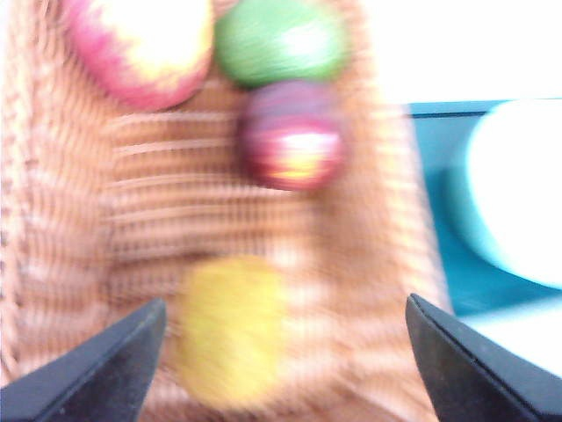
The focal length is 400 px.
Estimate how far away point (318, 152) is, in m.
0.202
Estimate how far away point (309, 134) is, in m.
0.199
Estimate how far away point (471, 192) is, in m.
0.269
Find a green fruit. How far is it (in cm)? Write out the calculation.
Pixel: (270, 41)
Edges: (215, 43), (347, 43)
Apparent span = 347 - 215 = 132 px
Real span ~ 7.4 cm
Depth = focal length * real span / apparent span = 400 * 7.4 / 132 = 22.4 cm
